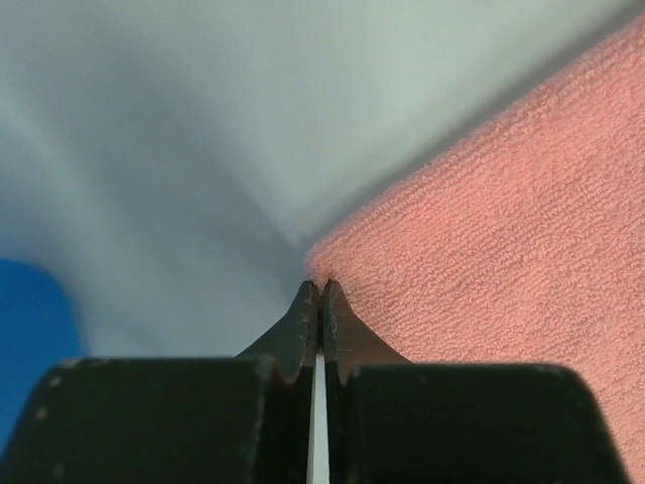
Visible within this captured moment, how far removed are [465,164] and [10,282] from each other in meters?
0.168

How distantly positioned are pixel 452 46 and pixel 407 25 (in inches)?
0.58

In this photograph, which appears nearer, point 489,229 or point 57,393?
point 57,393

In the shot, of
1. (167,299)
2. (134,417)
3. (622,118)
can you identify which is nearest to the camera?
(134,417)

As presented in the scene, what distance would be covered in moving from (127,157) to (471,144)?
0.381 ft

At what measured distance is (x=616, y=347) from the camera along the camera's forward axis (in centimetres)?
15.5

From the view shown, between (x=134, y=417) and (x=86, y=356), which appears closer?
(x=134, y=417)

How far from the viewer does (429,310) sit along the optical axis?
150 mm

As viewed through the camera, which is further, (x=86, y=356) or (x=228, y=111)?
(x=86, y=356)

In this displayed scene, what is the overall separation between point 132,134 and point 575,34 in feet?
0.465

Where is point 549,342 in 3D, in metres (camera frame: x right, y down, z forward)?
(0.089, 0.038, 0.155)

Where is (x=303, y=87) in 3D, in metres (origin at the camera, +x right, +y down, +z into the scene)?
(-0.007, -0.050, 0.124)

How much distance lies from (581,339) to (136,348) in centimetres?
17.8

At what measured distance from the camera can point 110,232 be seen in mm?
143

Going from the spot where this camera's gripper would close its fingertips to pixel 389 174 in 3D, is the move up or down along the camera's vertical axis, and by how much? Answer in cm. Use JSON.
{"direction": "up", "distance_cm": 4.1}

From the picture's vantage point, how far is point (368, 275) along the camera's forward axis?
0.477 feet

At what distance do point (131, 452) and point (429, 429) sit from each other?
0.023 meters

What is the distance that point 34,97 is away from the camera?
0.128 meters

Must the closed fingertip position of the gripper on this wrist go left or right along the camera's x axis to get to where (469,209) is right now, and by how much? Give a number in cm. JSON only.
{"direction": "right", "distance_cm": 5.2}

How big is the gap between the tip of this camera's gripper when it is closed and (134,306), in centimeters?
7.3

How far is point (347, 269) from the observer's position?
0.145 metres

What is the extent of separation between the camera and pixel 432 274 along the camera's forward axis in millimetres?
145

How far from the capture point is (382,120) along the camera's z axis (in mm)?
126

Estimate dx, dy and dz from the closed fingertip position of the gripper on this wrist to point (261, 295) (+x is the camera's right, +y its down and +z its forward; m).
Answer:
(-0.023, 0.002, 0.000)

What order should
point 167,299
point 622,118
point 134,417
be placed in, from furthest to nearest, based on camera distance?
point 167,299
point 622,118
point 134,417

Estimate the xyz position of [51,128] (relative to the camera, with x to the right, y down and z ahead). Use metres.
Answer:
(-0.092, -0.039, 0.131)

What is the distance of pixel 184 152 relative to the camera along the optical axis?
132 millimetres
